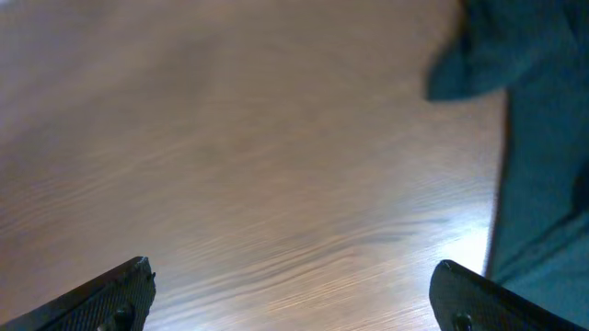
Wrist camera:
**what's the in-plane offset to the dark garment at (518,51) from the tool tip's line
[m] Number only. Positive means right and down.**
[+0.196, -0.054]

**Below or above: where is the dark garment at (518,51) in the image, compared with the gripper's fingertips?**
above

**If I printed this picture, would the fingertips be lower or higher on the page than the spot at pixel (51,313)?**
higher

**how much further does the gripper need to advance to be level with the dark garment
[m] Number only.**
0.205

